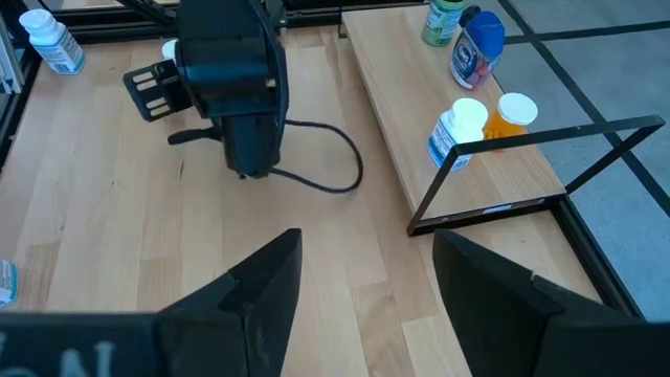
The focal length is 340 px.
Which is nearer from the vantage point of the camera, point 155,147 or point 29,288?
point 29,288

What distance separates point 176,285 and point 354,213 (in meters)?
0.229

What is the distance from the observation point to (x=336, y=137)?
0.509 metres

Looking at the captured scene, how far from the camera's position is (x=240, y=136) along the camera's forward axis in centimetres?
33.1

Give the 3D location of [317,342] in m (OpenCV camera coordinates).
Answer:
(-0.018, 0.168, 0.362)

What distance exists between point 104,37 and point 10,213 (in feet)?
1.108

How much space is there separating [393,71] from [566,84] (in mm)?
1914

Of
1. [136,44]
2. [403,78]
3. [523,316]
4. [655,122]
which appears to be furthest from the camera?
[136,44]

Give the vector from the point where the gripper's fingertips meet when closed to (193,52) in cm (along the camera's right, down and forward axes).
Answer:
(-11.7, -11.9, 14.5)

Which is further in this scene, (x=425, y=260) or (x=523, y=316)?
(x=425, y=260)

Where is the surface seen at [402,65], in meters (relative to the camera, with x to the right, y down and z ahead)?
(0.107, -0.189, 0.528)

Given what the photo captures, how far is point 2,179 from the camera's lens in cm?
44.4

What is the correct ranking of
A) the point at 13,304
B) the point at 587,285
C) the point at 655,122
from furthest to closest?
the point at 587,285, the point at 13,304, the point at 655,122

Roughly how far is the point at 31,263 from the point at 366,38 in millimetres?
553

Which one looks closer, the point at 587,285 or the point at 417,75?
the point at 587,285

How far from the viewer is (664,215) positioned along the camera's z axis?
1500 mm

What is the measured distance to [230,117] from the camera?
32.0 cm

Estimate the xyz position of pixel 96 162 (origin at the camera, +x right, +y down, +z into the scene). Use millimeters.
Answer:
(-329, -32, 465)

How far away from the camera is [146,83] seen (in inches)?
14.62

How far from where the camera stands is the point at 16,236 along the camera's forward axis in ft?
1.325

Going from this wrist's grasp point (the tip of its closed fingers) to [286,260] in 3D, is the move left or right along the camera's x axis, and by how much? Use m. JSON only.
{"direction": "left", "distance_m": 0.022}

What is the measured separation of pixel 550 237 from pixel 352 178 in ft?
0.890

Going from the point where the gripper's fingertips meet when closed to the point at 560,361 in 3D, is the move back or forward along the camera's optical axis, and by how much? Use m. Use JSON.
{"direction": "back", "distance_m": 0.055}

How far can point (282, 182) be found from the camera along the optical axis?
463 millimetres

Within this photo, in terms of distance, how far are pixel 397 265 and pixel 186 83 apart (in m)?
0.300

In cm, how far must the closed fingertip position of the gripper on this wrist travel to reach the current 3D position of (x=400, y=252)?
32.5

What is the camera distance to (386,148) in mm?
502
